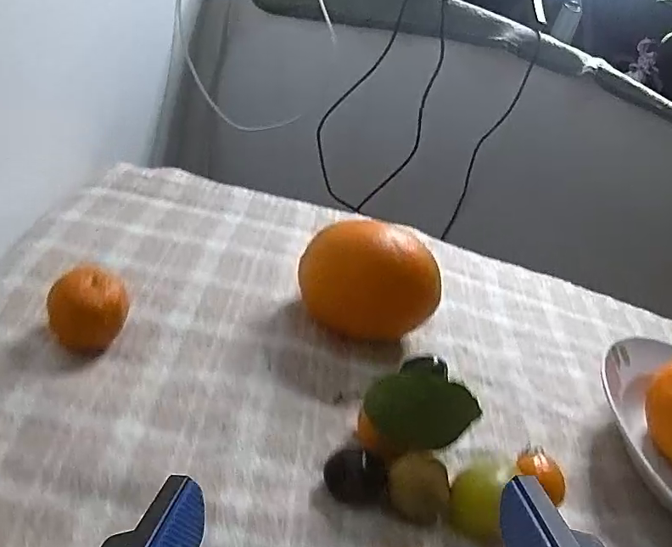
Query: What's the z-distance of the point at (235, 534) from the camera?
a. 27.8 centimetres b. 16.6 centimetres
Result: b.
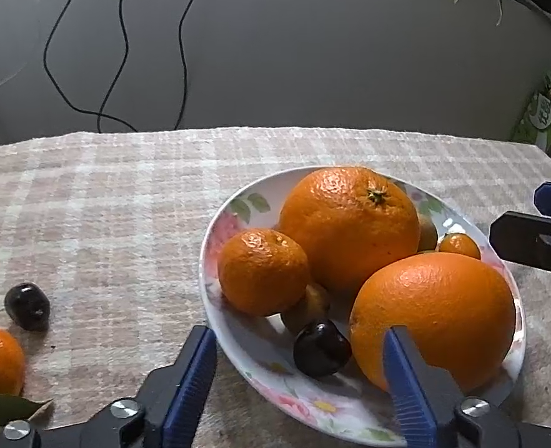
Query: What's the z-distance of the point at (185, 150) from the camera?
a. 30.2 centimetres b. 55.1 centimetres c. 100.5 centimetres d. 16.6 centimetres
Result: a.
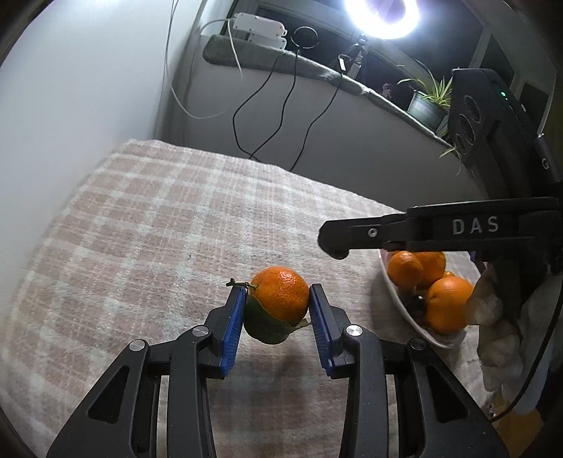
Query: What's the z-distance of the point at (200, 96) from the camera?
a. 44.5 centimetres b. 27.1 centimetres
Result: a.
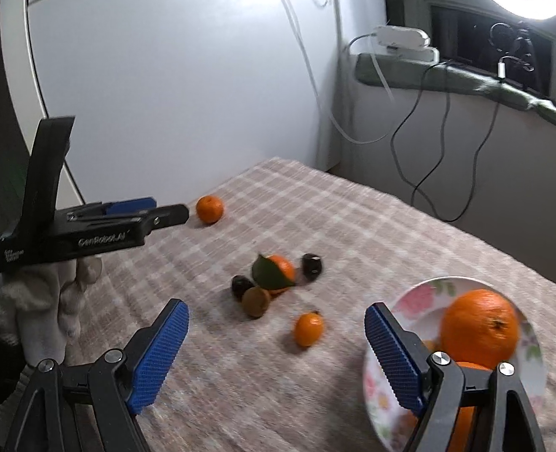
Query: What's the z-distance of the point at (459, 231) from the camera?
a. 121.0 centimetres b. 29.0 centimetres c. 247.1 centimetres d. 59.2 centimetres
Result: b.
